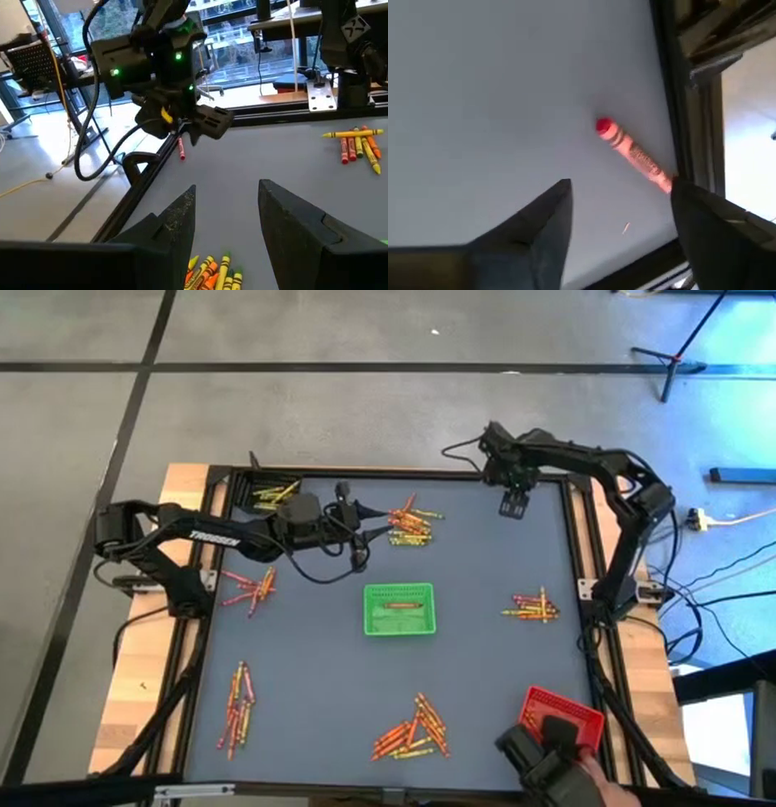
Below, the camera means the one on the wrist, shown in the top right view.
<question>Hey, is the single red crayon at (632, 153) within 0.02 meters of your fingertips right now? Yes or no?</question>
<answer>no</answer>
